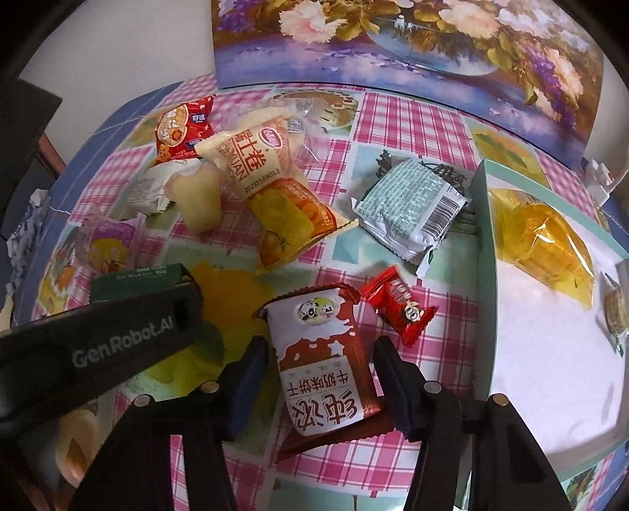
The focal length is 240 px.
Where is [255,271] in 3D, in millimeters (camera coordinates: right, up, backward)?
(-37, 4, -140)

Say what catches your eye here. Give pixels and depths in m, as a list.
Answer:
- brown-and-white biscuit packet (322, 362): 0.099 m
- white tray (488, 275): 0.117 m

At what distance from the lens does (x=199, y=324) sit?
0.073m

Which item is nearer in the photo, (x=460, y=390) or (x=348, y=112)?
(x=460, y=390)

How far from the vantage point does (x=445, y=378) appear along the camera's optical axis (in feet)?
0.379

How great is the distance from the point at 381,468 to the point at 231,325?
0.397 ft

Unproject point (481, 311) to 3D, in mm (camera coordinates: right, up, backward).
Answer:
(98, -21, -121)

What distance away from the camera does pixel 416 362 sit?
0.121 m

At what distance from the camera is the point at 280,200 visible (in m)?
0.116

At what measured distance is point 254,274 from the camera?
0.147 meters

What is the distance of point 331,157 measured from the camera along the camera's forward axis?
0.603 ft

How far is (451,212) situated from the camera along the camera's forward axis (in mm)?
126

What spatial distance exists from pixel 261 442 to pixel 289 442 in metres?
0.028

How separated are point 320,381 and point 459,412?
0.058m

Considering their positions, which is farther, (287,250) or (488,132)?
(488,132)

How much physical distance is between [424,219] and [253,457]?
0.167 metres

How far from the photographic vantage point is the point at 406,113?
8.36 inches

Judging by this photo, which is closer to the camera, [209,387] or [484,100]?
[209,387]
